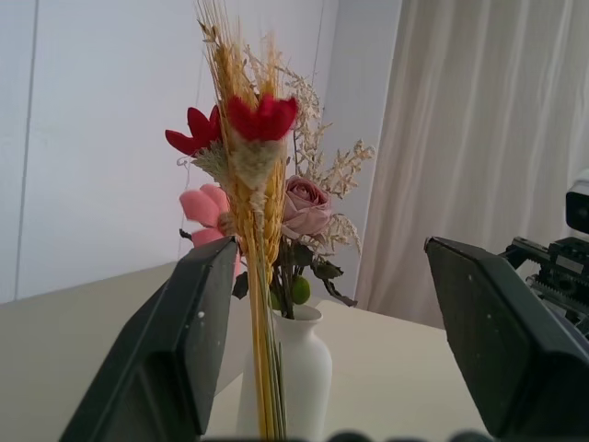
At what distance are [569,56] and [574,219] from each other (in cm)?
129.5

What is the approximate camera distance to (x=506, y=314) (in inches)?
2.59

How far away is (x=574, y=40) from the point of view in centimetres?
119.6

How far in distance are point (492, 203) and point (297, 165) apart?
1282 mm

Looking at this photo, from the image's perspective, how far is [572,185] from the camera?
276 millimetres

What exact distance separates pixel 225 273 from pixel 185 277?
1.8 centimetres

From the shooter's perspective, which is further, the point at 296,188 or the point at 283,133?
the point at 296,188

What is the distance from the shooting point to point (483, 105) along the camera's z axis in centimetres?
129.6

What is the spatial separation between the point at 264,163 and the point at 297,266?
0.553 ft

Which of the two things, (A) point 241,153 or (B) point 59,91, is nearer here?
(A) point 241,153

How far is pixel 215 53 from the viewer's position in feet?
0.38

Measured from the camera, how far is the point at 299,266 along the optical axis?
0.912 ft

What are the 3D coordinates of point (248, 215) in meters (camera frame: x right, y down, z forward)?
(-0.015, -0.003, 0.120)

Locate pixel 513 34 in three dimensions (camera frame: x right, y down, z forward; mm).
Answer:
(761, -658, 1245)

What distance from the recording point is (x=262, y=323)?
0.12 meters

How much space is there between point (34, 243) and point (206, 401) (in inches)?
25.73

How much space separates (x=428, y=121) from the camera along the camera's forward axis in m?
1.36

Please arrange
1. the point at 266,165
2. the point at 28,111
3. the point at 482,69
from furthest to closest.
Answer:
the point at 482,69 > the point at 28,111 > the point at 266,165

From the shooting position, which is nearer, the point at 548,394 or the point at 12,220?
the point at 548,394

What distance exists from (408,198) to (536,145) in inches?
18.51

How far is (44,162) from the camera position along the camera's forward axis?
1.899 feet

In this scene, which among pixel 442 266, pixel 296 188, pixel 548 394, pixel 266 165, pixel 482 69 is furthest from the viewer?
pixel 482 69

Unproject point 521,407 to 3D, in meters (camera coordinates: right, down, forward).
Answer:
(0.041, 0.034, 0.066)
